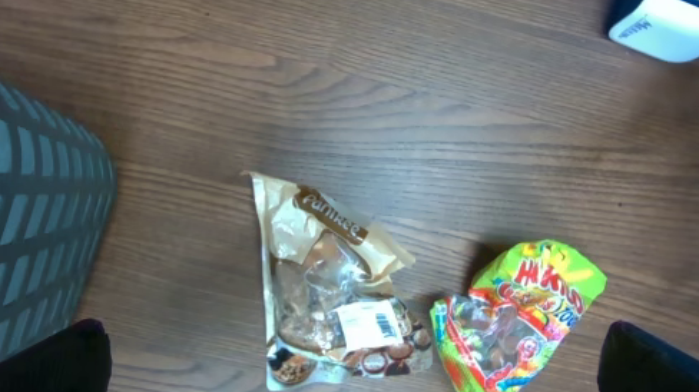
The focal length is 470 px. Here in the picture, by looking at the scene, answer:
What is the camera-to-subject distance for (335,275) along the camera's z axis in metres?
0.394

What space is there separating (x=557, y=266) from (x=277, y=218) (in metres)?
0.248

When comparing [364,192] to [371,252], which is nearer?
[371,252]

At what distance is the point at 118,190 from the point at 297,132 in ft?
0.548

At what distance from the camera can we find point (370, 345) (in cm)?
39.0

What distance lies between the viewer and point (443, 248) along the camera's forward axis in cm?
44.0

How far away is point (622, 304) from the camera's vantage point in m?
0.458

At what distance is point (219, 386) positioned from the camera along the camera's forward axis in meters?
0.423

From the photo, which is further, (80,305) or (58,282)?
(80,305)

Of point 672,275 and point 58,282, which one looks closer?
point 58,282

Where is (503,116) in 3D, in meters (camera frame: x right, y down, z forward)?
(0.148, -0.076, 0.444)

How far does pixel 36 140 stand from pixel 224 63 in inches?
7.92

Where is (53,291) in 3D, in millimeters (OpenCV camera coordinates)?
(-208, 67, 326)

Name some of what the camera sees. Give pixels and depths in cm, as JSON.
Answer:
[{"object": "brown snack bag", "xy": [320, 283], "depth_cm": 39.4}]

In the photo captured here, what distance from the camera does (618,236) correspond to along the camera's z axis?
17.99 inches

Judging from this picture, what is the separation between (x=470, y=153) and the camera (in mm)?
442

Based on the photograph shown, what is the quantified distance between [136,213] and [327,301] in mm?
187

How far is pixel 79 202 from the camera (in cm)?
31.7
